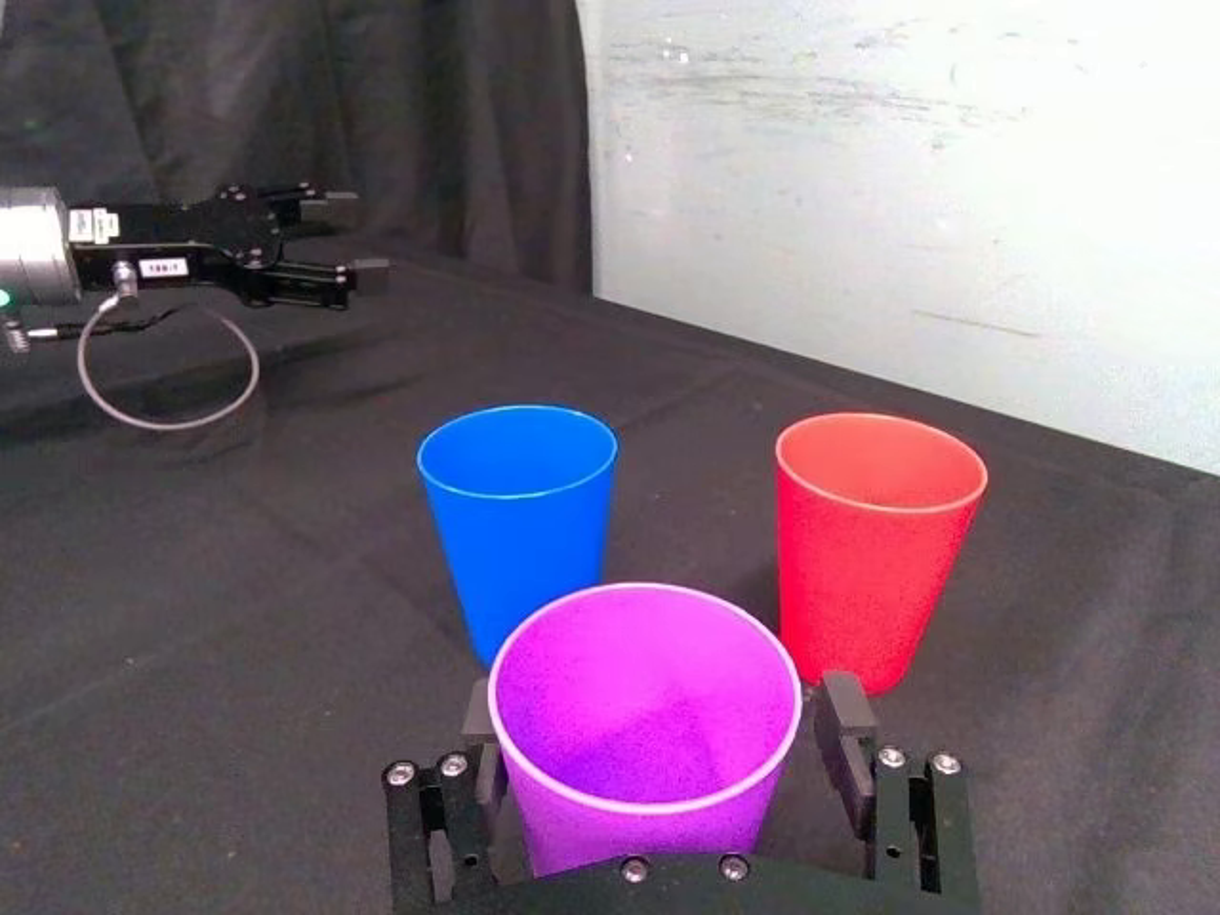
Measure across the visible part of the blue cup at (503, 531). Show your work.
Physical span ~ 5.6 cm
Edges: (444, 550), (611, 499)
Span in pixels = sqrt((611 - 444)**2 + (550 - 499)**2) = 175 px
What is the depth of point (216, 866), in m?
0.205
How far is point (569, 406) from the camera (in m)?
0.464
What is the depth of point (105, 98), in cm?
70.0
